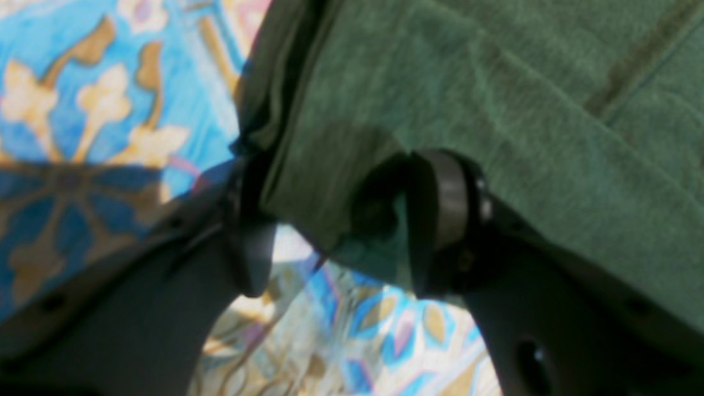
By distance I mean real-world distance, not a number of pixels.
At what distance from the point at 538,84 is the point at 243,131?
116 millimetres

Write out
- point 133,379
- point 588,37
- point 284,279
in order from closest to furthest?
1. point 133,379
2. point 284,279
3. point 588,37

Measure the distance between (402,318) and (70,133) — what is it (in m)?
0.126

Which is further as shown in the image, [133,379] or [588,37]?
[588,37]

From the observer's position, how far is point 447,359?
150mm

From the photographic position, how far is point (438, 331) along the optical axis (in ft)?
0.482

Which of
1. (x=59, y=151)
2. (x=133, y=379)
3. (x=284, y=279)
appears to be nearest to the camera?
(x=133, y=379)

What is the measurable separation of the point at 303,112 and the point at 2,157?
0.079 meters

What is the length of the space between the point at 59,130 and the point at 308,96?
0.068 metres

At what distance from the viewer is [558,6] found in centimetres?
14.4

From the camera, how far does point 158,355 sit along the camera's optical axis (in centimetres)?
6.9

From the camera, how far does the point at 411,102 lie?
119mm

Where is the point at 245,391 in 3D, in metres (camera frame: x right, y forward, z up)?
(-0.036, 0.118, -0.065)

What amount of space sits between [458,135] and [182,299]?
0.102 metres

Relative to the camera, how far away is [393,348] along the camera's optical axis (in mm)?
139

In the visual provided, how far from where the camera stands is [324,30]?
0.106 meters

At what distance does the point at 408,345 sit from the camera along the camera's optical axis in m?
0.141

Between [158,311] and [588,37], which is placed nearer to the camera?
[158,311]

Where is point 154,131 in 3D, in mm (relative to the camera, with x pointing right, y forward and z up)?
(-58, 102, 20)

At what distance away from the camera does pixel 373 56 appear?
0.367 feet

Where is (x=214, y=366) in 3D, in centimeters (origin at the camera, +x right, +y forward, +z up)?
(-4.5, 11.4, -5.5)

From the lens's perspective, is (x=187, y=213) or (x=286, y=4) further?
(x=286, y=4)
